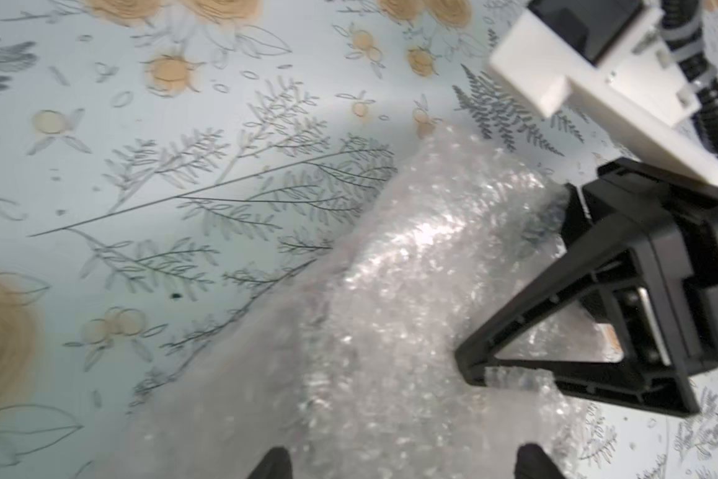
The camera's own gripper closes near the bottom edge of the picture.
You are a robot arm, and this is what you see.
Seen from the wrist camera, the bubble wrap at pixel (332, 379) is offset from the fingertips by 2.1cm to the left.
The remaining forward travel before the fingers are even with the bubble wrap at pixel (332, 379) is 3.6cm.
